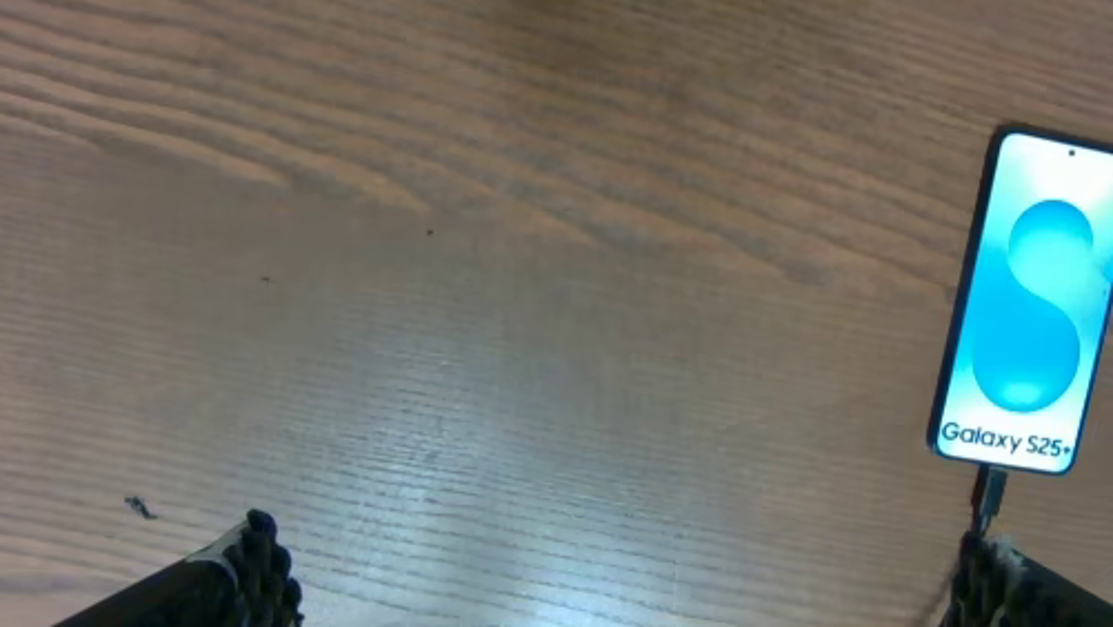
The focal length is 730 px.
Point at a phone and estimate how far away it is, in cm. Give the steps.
Position in the image: (1051, 223)
Edges: (999, 464), (1070, 136)
Span in pixels = √((1070 − 999)² + (464 − 136)²) = 336 px
Physical span ≈ 15.8 cm
Depth = focal length × physical span ÷ span in pixels = 730 × 15.8 ÷ 336 = 34.3 cm
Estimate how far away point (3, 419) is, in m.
0.298
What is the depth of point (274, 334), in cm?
30.8
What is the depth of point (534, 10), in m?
0.308
